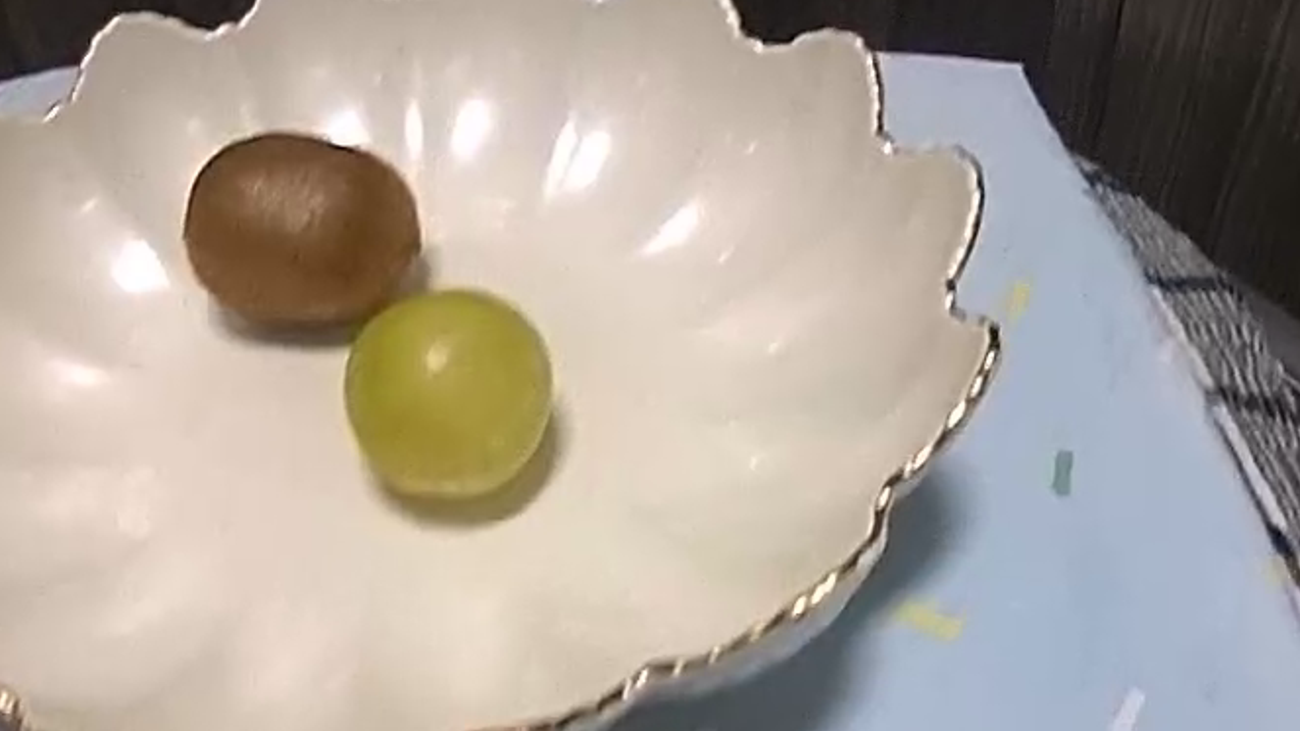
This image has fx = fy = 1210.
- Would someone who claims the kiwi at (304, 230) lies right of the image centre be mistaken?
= yes
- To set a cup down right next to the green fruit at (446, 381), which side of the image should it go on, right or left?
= left
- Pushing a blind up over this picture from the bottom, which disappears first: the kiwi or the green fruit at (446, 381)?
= the green fruit
